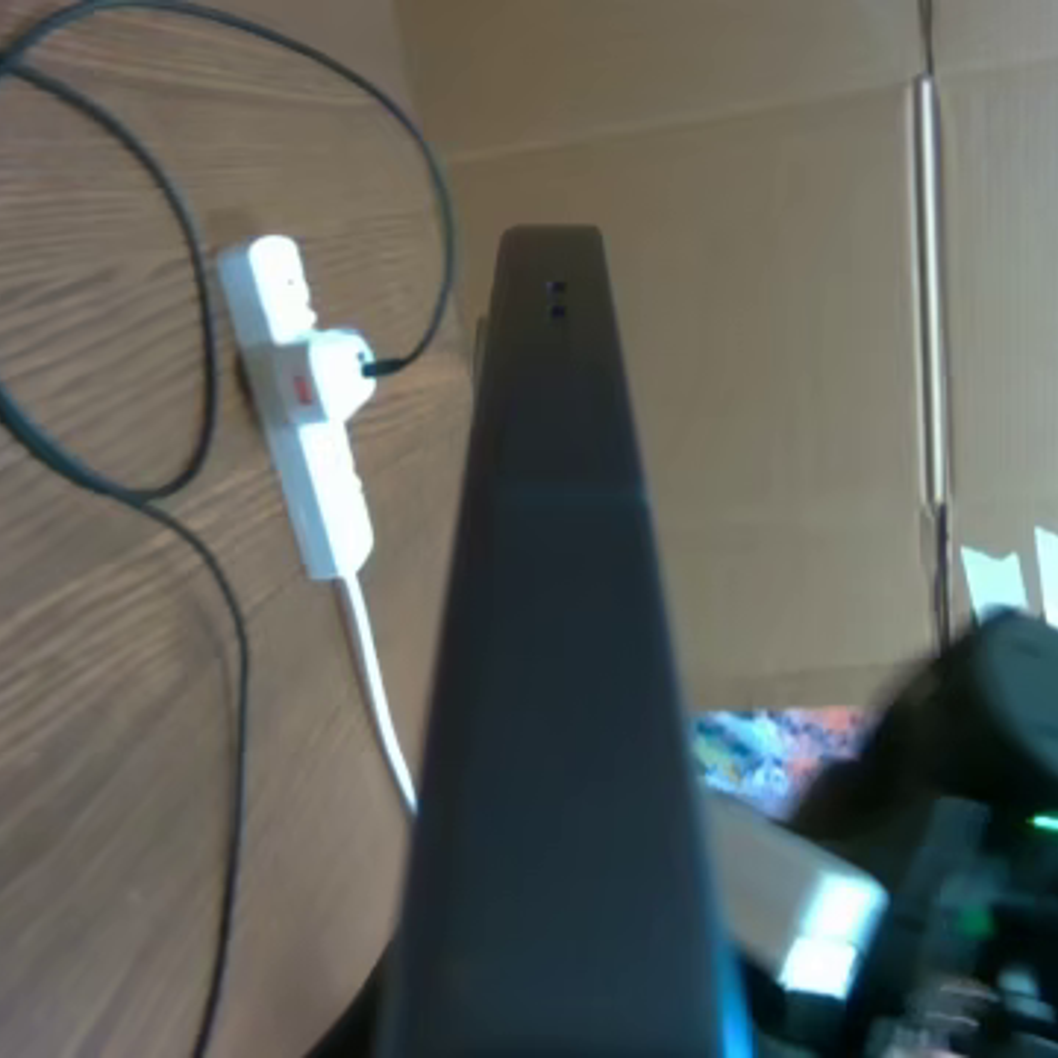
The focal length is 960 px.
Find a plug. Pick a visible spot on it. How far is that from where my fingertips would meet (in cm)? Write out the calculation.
Where the fingertips would meet: pixel (558, 869), depth ~ 9.5 cm
Plug: pixel (307, 362), depth ~ 53.2 cm
Ahead = object depth - fingertip depth = 53.2 - 9.5 = 43.7 cm
Right of the fingertips ~ -14.4 cm
Down from the fingertips ~ -12.8 cm
Total distance = sqrt(ahead**2 + right**2 + down**2) = sqrt(43.7**2 + (-14.4)**2 + (-12.8)**2) = 47.8 cm
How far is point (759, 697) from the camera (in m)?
1.049
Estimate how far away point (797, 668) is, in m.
1.027
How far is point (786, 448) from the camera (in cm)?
93.6
